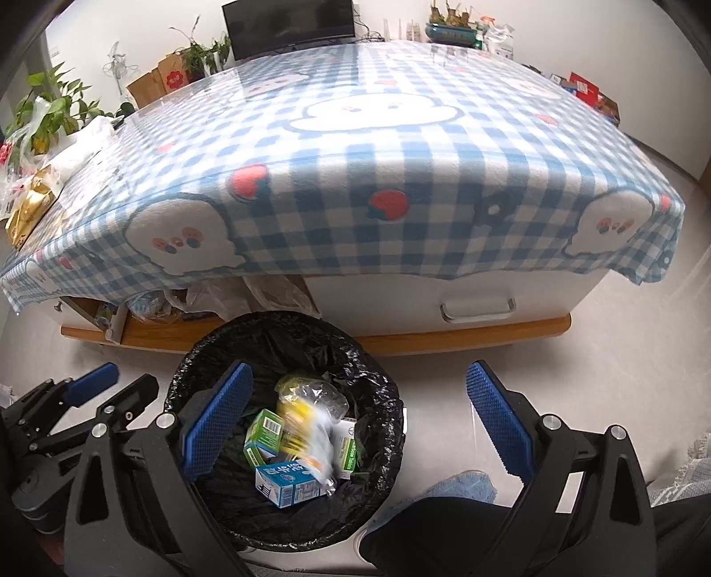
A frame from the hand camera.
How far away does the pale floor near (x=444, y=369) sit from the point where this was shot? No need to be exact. 0.52 m.
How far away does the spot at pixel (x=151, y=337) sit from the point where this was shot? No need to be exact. 0.41 m.
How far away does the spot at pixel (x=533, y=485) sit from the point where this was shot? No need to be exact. 0.04 m.
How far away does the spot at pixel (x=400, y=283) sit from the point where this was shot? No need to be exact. 0.28 m.
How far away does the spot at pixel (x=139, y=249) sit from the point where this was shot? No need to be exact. 0.17 m.
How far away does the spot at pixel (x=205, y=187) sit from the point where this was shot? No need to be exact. 0.13 m.
